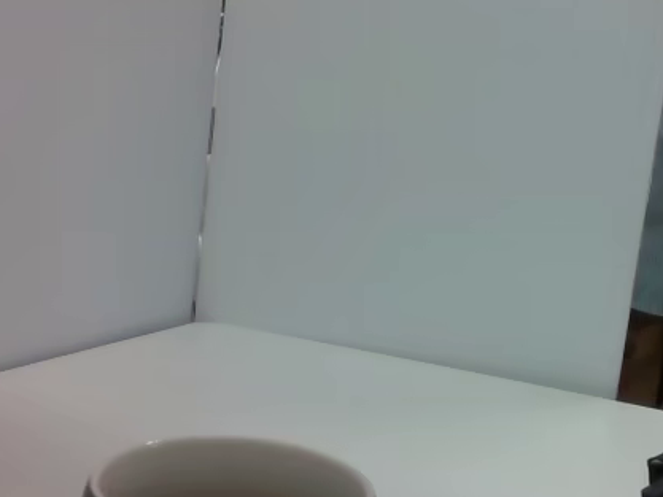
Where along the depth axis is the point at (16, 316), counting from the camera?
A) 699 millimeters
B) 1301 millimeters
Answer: A
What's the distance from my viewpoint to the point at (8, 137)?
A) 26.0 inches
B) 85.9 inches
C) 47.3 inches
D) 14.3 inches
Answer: A
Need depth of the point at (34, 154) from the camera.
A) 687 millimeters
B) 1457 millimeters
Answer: A
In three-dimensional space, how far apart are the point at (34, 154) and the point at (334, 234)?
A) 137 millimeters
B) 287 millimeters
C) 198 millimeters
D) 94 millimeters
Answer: B
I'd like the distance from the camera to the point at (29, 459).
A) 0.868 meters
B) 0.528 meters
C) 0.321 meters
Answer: B
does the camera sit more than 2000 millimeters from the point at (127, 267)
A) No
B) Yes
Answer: A
